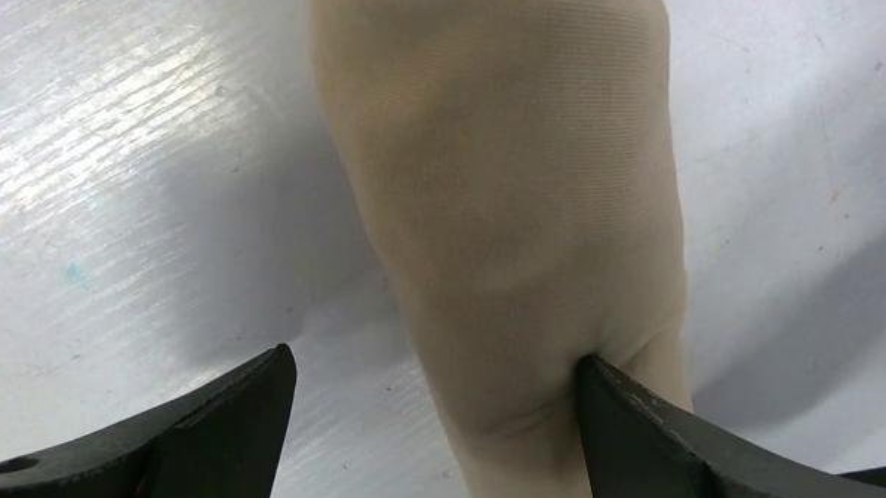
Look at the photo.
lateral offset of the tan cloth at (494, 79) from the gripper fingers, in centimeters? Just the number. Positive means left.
-1.3
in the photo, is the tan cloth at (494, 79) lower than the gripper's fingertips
no
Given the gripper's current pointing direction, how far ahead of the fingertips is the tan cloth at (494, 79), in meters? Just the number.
0.035
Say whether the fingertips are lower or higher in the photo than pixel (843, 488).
higher
